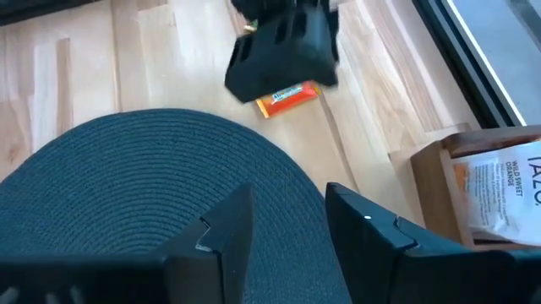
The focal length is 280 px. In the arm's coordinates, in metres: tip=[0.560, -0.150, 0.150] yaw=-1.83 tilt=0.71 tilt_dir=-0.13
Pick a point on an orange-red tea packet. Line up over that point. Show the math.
Orange-red tea packet: at (287, 98)
Spot straight below the gripper: (299, 227)
Error right in the picture ≈ -0.007 m
Error up in the picture ≈ 0.127 m
Picture right, in the arm's axes = (cos(yaw), sin(yaw)) = (cos(-1.83), sin(-1.83)) = (-0.256, -0.967)
Picture up, in the arm's axes = (-sin(yaw), cos(yaw)) = (0.967, -0.256)
Move = error right × picture right + error up × picture up = -0.007 × (-0.256, -0.967) + 0.127 × (0.967, -0.256) = (0.125, -0.026) m
Goal = tip + move = (0.560, -0.150) + (0.125, -0.026) = (0.685, -0.176) m
Distance to move = √(0.125² + (-0.026)²) = 0.128 m
Already lined up (within 0.02 m)? 0.128 ≥ 0.02, so no
